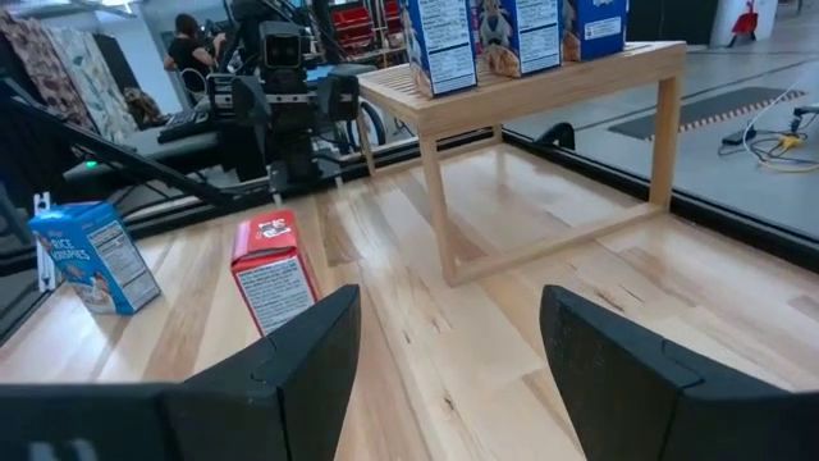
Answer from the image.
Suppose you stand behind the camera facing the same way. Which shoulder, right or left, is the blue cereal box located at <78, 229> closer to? left
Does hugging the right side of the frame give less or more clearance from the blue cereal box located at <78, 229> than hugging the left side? more
